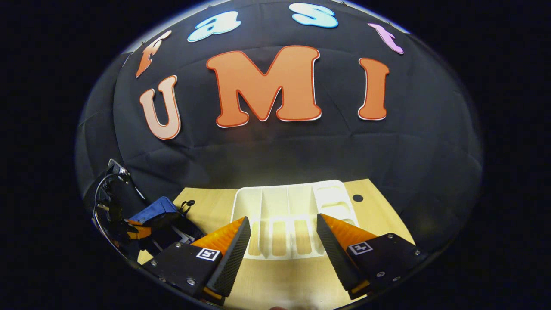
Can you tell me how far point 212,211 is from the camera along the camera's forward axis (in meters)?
0.55

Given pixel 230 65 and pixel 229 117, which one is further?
pixel 229 117

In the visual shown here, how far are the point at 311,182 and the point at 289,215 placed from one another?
214 millimetres

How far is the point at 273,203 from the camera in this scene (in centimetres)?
44.6

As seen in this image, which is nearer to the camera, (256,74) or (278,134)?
(256,74)

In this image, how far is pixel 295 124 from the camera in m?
0.43

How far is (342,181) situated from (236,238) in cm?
63.9

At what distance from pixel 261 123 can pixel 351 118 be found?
312 millimetres

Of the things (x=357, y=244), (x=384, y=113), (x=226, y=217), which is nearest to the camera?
(x=357, y=244)

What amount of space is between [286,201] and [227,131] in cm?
33.5

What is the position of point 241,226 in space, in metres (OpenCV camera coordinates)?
(-0.035, 0.079, 0.121)

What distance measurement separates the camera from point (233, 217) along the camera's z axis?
0.34 m

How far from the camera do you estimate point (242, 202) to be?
42.8 cm

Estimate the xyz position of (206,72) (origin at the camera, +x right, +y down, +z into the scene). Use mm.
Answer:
(-221, -308, 309)

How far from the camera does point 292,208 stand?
45.9 cm

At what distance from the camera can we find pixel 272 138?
0.47 m

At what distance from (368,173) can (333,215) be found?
404 millimetres

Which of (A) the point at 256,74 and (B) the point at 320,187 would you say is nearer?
(A) the point at 256,74

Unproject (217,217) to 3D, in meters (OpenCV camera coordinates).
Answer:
(-0.260, 0.295, 0.514)

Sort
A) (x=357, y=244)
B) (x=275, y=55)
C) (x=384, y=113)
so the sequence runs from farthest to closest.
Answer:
(x=384, y=113) → (x=275, y=55) → (x=357, y=244)

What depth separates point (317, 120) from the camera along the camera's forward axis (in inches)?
16.51

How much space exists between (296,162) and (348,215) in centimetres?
30.4

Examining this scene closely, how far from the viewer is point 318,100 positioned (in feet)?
1.23
